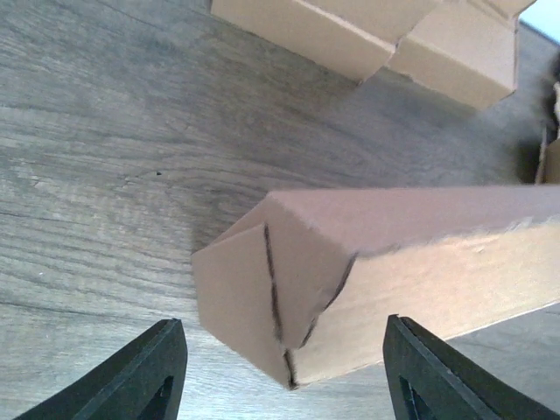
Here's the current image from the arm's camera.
whether the spot at 38,101 is farther from the viewer than the spot at 341,106
Yes or no?
No
Has the spot at 538,395 got more than 80 centimeters of space between it and the camera? Yes or no?
No
camera to the spot at 544,30 distance pls
Report lengths in centimeters.
60.8
Find the distance between the spot at 213,43 and the camera. Report lengths in centimeters.
33.5
I need to know which of the spot at 79,73 and the spot at 367,85 is farther from the camera.
spot at 367,85
